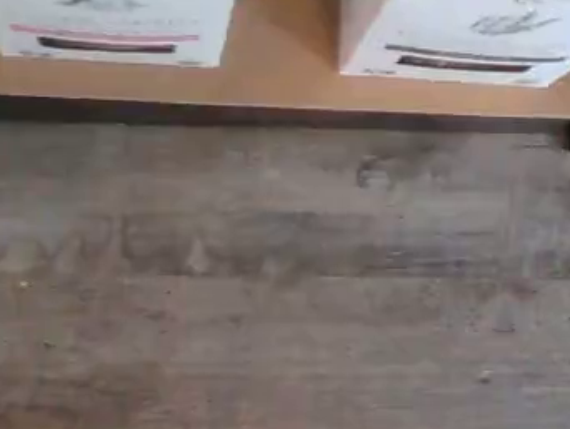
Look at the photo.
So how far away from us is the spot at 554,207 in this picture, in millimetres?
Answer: 660mm.
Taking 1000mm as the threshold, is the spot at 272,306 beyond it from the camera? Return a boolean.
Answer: False
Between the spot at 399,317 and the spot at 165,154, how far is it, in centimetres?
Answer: 18.0cm.
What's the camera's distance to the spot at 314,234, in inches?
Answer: 25.1in.
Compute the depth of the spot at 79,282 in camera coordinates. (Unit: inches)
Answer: 24.1in.
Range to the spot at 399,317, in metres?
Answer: 0.636m.
